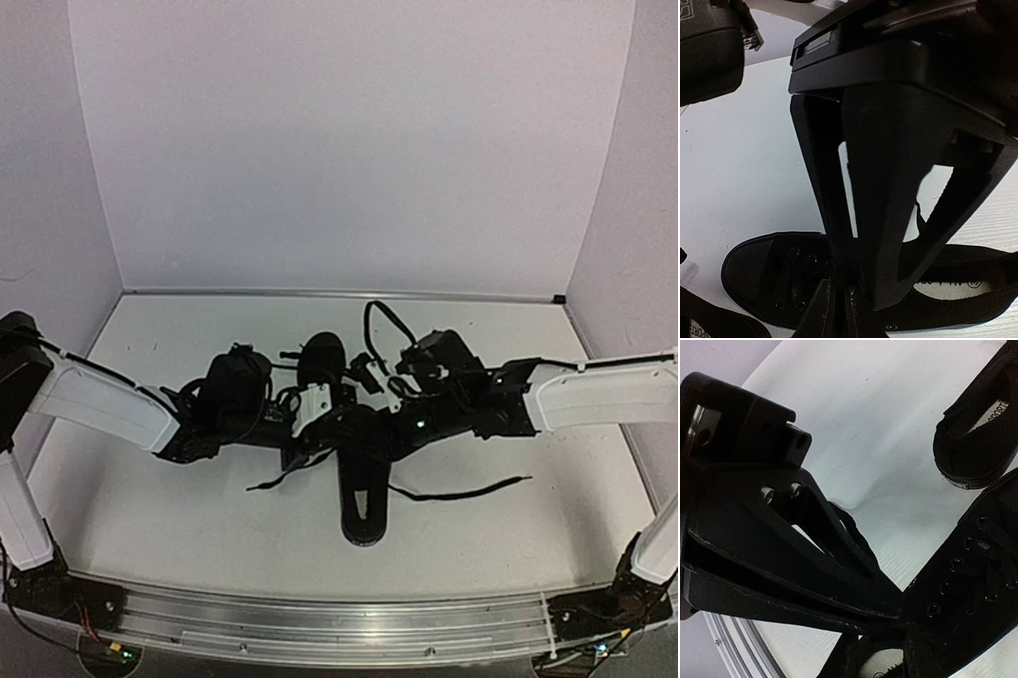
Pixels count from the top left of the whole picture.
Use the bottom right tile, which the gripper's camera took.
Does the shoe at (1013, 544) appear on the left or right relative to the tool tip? right
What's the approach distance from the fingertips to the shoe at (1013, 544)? 50 mm
